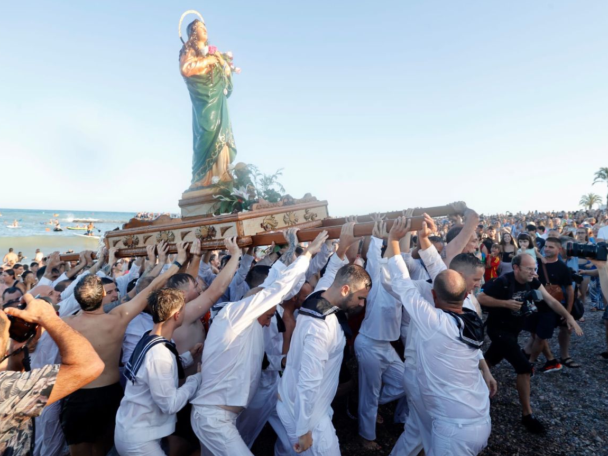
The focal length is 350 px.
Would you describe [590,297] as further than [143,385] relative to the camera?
Yes

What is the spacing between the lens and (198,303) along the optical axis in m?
3.63

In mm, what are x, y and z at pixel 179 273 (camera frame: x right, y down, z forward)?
(-1381, 504, 3910)

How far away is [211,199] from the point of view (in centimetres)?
711

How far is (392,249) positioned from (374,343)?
1779 mm

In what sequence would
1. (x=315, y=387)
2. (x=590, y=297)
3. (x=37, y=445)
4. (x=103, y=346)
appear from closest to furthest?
(x=315, y=387) < (x=103, y=346) < (x=37, y=445) < (x=590, y=297)

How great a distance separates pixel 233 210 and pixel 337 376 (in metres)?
4.05

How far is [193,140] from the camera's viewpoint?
8.95 metres

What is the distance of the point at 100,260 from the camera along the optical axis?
4983mm

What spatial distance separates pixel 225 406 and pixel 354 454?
1.91m

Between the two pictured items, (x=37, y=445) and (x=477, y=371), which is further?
(x=37, y=445)

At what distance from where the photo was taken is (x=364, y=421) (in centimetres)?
421

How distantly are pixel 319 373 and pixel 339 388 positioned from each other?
2168 mm

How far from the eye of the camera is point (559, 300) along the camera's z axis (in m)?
6.09

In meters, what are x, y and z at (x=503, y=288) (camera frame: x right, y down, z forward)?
(2.61, 0.80, 4.67)

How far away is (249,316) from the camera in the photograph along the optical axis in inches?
119

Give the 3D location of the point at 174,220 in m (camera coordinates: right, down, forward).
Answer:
(-1.72, -0.10, 4.69)

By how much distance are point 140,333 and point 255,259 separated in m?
3.29

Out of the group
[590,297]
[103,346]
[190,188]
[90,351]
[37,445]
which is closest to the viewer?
[90,351]

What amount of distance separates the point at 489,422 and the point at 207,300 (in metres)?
2.76

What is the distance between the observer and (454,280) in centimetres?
296

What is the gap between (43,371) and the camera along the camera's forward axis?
1.96 metres

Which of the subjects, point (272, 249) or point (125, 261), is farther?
point (125, 261)
